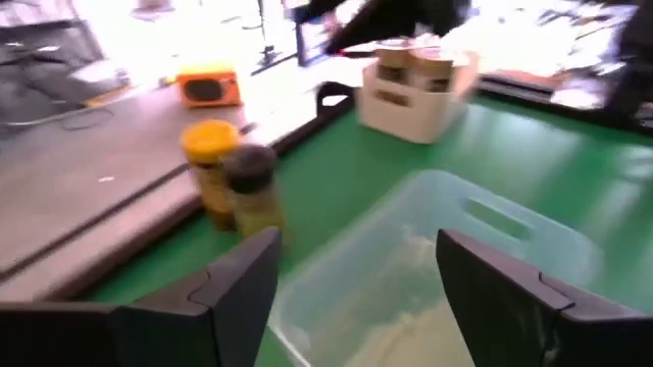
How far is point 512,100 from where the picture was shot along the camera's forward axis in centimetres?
55.7

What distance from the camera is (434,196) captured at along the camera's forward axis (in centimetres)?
30.1

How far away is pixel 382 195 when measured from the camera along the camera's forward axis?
391mm

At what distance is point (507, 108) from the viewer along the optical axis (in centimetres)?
54.7

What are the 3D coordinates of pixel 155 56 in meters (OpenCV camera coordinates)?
(-1.789, -1.344, 3.374)

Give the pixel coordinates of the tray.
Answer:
(418, 97)

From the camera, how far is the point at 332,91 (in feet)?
1.836

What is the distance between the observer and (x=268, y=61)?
3134mm

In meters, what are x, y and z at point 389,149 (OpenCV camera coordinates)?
(0.084, -0.053, 0.463)

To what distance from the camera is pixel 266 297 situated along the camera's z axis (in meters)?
0.090

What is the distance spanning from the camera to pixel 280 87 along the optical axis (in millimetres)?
2775

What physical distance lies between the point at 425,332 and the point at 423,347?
1.2 centimetres

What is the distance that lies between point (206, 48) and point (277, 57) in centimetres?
84.3

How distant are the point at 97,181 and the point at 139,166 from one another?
226 mm

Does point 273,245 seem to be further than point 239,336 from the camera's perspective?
Yes

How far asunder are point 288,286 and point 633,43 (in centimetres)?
55.8

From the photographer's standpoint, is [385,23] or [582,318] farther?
[385,23]

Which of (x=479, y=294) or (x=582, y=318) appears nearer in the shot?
(x=582, y=318)
